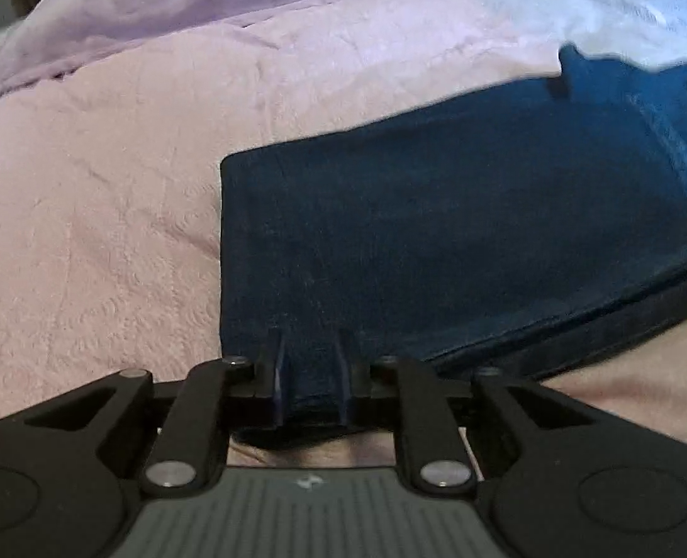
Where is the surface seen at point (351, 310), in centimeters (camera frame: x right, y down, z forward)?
(0.4, 1.3, 19.3)

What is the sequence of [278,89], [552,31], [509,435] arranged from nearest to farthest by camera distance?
[509,435]
[278,89]
[552,31]

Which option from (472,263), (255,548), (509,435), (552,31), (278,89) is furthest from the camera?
(552,31)

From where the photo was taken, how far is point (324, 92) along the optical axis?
1.382 ft

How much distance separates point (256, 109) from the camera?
1.333 ft

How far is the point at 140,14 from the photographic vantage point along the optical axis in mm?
576

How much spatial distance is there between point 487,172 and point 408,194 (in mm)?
47

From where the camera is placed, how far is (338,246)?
0.218 metres

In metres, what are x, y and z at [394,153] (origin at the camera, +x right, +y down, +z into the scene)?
(0.029, -0.070, 0.257)

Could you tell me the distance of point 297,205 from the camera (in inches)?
9.40

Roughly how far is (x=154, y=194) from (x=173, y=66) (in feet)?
1.000

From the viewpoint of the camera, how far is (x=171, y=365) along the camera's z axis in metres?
0.191

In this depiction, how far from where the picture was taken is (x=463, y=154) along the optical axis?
0.253 meters

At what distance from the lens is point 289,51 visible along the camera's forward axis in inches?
20.00

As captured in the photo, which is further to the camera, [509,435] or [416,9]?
[416,9]

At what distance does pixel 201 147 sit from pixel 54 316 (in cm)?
19.3

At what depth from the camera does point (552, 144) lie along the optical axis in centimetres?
24.9

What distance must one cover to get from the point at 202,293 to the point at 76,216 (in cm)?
14.0

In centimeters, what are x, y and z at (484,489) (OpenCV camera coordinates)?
(2.1, 3.1, 6.2)

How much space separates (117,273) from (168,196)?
7.5 cm

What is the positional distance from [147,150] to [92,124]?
130 millimetres

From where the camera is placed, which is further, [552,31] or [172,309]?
[552,31]

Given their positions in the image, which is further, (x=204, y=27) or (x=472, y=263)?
(x=204, y=27)
